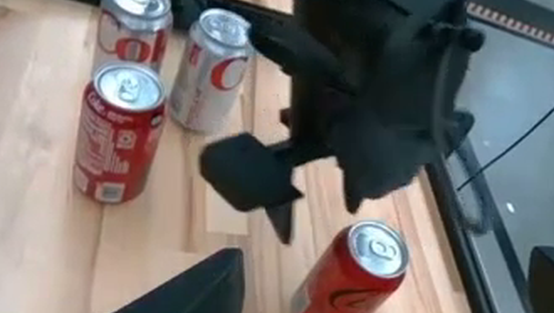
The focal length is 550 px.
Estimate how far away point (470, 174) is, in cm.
225.3
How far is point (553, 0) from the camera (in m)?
4.078
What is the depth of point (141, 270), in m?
0.467
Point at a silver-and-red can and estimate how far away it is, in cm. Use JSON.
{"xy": [120, 128], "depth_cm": 42.2}
